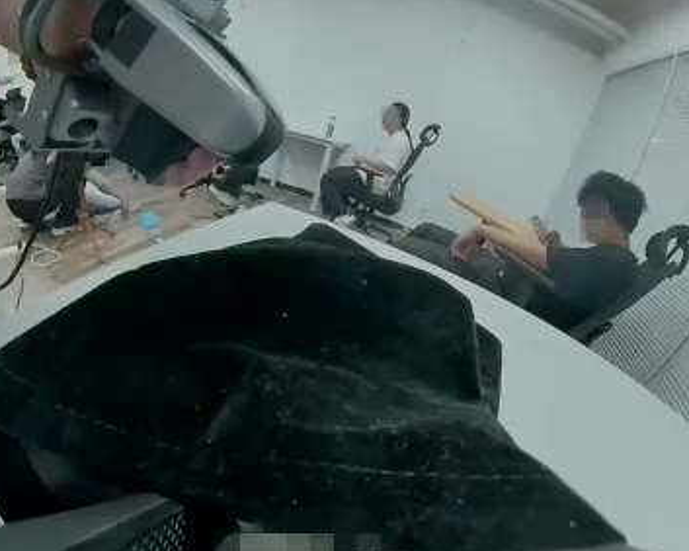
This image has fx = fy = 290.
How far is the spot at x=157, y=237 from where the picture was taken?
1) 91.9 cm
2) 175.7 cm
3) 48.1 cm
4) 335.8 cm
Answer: 2
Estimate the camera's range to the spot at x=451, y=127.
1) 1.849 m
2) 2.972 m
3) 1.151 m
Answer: 2
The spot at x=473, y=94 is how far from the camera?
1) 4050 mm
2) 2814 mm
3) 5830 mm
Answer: 2
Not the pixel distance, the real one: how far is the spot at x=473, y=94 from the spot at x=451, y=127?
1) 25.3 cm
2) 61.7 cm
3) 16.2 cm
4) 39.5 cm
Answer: 4
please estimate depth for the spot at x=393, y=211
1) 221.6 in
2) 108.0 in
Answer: 2
